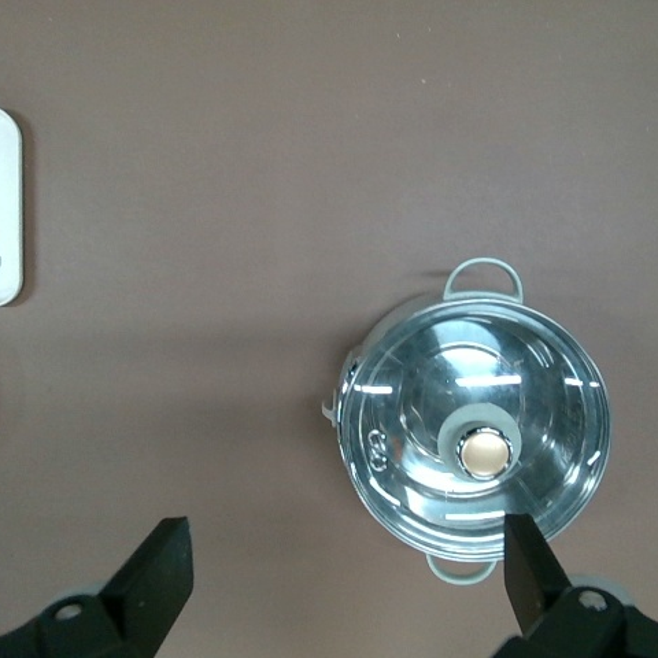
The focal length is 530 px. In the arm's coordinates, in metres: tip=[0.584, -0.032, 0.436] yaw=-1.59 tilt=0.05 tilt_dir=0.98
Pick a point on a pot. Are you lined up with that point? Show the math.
Pot: at (469, 414)
Where the gripper would land: (382, 365)
Offset right in the picture ≈ 0.073 m
Offset up in the picture ≈ -0.035 m
Picture right, in the arm's axes = (cos(yaw), sin(yaw)) = (cos(-1.59), sin(-1.59)) = (-0.019, -1.000)
Picture up, in the arm's axes = (-sin(yaw), cos(yaw)) = (1.000, -0.019)
Move = offset right × picture right + offset up × picture up = 0.073 × (-0.019, -1.000) + (-0.035) × (1.000, -0.019) = (-0.036, -0.072) m
Goal = tip + move = (0.584, -0.032) + (-0.036, -0.072) = (0.548, -0.104) m
Distance to move = √((-0.036)² + (-0.072)²) = 0.080 m
Lined up (within 0.02 m)? 0.080 ≥ 0.02, so no
